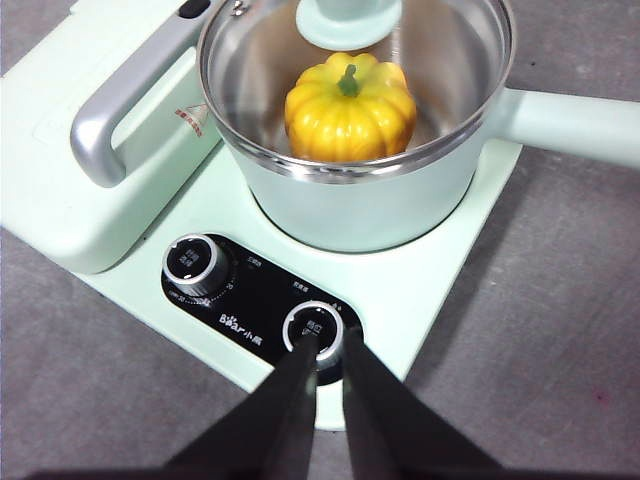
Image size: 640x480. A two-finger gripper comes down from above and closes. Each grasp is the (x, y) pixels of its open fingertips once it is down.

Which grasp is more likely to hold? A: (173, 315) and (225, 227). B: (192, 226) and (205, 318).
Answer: B

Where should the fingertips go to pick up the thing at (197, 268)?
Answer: [[180, 229], [223, 313]]

